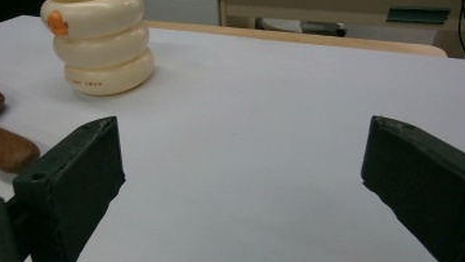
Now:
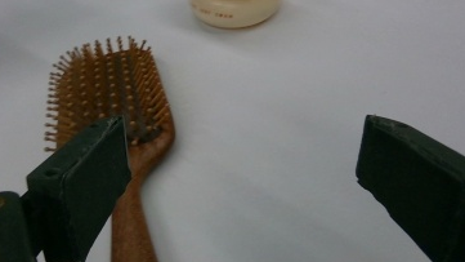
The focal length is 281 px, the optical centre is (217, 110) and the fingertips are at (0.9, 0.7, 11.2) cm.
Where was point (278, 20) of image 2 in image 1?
[154, 83]
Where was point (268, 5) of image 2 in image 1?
[138, 71]
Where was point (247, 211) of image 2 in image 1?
out of view
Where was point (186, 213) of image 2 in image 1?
out of view
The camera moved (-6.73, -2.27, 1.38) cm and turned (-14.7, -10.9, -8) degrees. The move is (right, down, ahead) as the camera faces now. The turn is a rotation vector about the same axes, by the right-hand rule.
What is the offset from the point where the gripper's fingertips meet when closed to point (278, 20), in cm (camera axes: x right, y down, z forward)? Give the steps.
Match in image 1: (154, 83)
Lens distortion: small
Corrected for the turn = (154, 83) rotated by (14.7, 10.9, 8) degrees = (216, 3)
Disparity in x = 216 - 278 = -62 px
Pixels from centre = 216 - 217 = -1 px
Depth = (focal length * move right - pixels from centre * move ahead) / disparity = (281 * (-6.73) - (-1) * 1.38) / (-62) = (-1891.13 - (-1.38)) / (-62) = -1889.75 / (-62) = 30.5 cm
Right of the camera: about 6.7 cm
Down from the camera: about -9.9 cm
From the fingertips = (right, down, depth) - fingertips = (6.7, -9.9, 30.5) - (0.9, 0.7, 11.2) = (5.8, -10.6, 19.3) cm
Would closing now pinch that exact spot? no
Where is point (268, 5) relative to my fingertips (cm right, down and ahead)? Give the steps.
Match in image 1: (138, 71)
Lens distortion: small
Corrected for the turn = (138, 71) rotated by (14.7, 10.9, 8) degrees = (201, -12)
Disparity in x = 201 - 268 = -67 px
Pixels from centre = 201 - 217 = -16 px
Depth = (focal length * move right - pixels from centre * move ahead) / disparity = (281 * (-6.73) - (-16) * 1.38) / (-67) = (-1891.13 - (-22.08)) / (-67) = -1869.05 / (-67) = 27.9 cm
Right of the camera = (x - centre x) * depth / focal length = (268 - 217) * 27.9 / 281 = 5.1 cm
Down from the camera = (y - centre y) * depth / focal length = (5 - 110) * 27.9 / 281 = -10.4 cm
From the fingertips = (right, down, depth) - fingertips = (5.1, -10.4, 27.9) - (0.9, 0.7, 11.2) = (4.2, -11.1, 16.7) cm
Would closing now pinch that exact spot? no
